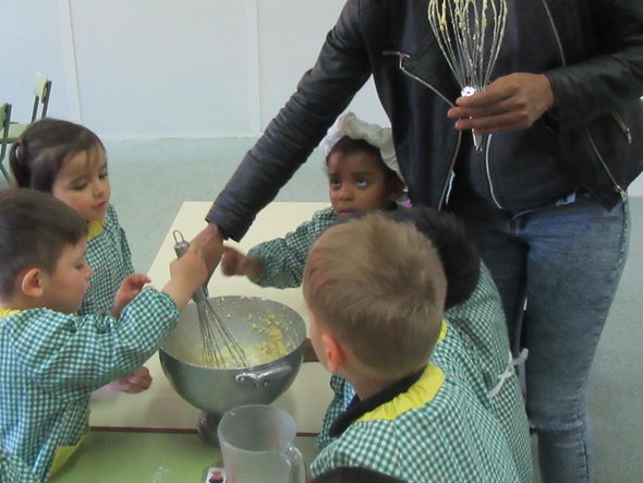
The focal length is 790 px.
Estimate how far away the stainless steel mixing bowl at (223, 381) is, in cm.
125.9
